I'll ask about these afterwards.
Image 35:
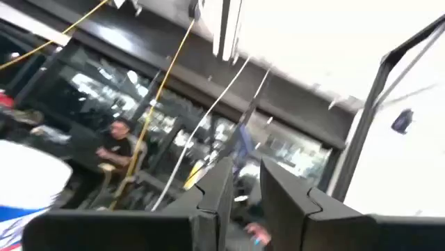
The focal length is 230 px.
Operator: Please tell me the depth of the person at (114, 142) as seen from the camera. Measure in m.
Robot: ~2.40 m
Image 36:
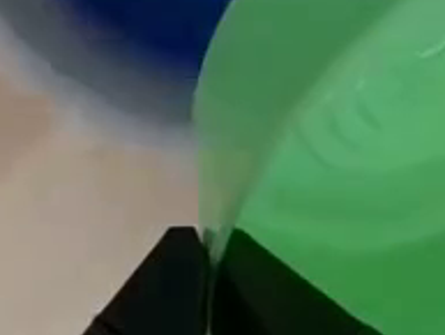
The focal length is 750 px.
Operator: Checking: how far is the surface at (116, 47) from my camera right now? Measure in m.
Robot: ~0.17 m
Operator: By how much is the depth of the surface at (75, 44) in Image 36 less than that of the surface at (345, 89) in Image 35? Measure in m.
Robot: 2.14 m
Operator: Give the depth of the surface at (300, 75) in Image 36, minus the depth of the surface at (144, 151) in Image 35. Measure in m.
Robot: -2.53 m
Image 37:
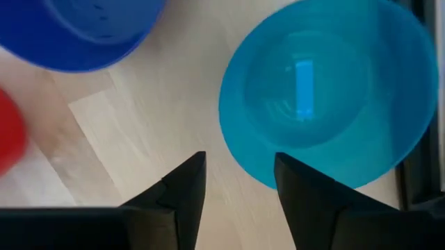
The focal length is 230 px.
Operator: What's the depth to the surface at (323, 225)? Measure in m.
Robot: ~0.07 m
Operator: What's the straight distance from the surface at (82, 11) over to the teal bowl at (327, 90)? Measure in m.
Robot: ~0.18 m
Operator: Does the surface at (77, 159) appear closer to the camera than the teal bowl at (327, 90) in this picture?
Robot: No
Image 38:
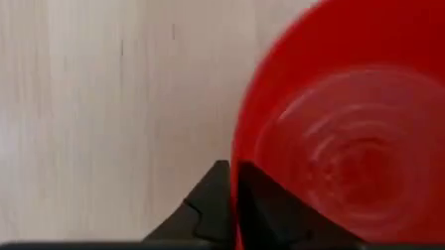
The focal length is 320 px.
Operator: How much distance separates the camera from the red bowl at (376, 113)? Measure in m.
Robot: ~0.13 m
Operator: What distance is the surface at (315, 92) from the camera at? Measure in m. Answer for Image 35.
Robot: ~2.62 m
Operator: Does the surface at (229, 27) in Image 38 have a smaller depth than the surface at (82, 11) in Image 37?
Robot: Yes
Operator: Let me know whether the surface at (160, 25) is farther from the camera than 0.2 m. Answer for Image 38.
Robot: No
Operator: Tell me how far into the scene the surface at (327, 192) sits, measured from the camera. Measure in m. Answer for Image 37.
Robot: ~0.07 m
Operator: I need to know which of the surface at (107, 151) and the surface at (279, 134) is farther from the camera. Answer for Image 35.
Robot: The surface at (279, 134)
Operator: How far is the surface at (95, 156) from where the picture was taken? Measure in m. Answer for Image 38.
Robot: ~0.14 m
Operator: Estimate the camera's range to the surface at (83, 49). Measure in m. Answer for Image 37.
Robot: ~0.15 m
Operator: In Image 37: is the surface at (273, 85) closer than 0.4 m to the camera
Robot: Yes
